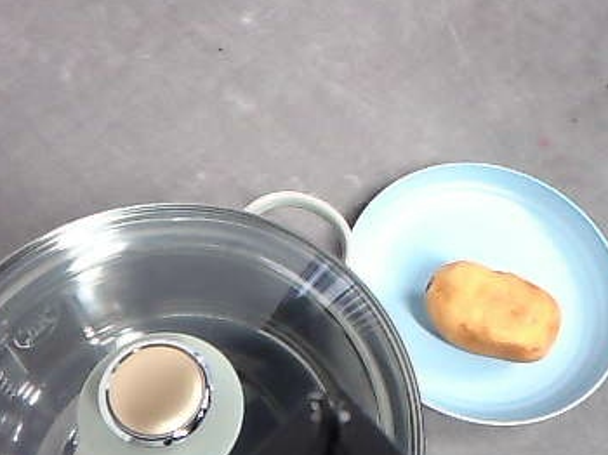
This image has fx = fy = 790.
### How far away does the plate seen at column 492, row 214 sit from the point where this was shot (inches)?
23.6 inches.

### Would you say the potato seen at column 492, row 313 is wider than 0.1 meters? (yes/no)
No.

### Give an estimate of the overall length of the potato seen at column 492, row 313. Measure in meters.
0.088 meters.

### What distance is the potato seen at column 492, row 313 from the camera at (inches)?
20.0 inches.

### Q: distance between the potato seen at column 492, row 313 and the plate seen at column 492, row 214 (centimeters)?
11.7 centimeters.

